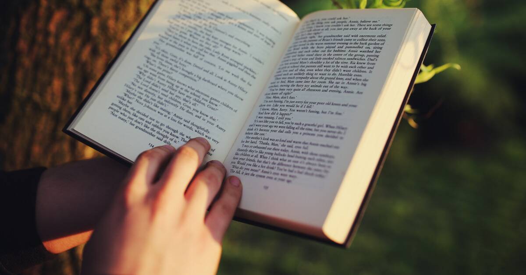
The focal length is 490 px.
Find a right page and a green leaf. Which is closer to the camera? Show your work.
Right page: at (315, 114), depth ≈ 39.6 cm
Green leaf: at (433, 71), depth ≈ 45.6 cm
Compare the depths: 39.6 < 45.6
Closer: right page
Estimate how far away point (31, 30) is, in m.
0.55
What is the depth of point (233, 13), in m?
0.47
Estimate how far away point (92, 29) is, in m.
0.56
